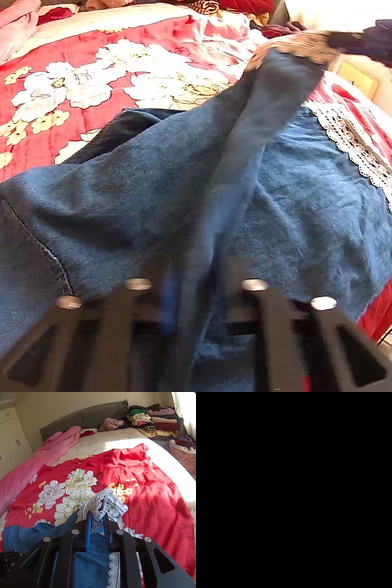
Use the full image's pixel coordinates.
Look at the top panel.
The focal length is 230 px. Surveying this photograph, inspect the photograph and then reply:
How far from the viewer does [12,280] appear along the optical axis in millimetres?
88

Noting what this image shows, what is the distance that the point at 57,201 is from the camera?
3.98 inches

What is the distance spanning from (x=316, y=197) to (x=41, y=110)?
0.294 metres

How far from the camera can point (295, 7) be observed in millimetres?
1221

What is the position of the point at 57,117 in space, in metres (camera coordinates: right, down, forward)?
(-0.145, -0.081, 0.194)

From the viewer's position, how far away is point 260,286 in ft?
0.253

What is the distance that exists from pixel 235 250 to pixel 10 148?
0.742ft

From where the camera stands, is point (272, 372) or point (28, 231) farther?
point (28, 231)

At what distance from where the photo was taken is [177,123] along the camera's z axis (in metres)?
0.142

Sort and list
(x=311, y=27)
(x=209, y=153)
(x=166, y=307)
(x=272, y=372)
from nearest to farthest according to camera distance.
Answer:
(x=272, y=372) → (x=166, y=307) → (x=209, y=153) → (x=311, y=27)

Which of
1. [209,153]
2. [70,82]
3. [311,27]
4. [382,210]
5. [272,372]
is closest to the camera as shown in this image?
[272,372]

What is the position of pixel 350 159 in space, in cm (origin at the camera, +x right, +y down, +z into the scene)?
(17.5, -4.0, 20.9)

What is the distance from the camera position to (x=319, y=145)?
212mm

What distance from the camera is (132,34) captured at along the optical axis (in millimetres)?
345

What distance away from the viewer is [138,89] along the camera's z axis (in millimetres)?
237

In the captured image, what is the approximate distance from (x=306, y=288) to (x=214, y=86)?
25.4cm

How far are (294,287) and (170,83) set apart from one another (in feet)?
0.848

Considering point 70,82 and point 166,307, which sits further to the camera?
point 70,82

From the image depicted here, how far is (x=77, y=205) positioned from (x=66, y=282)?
39 millimetres

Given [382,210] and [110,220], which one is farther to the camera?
[382,210]

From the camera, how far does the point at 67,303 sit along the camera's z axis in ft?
0.211

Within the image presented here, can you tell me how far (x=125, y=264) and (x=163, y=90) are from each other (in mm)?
210

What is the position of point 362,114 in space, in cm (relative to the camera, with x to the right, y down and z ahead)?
(27.9, -13.3, 28.2)
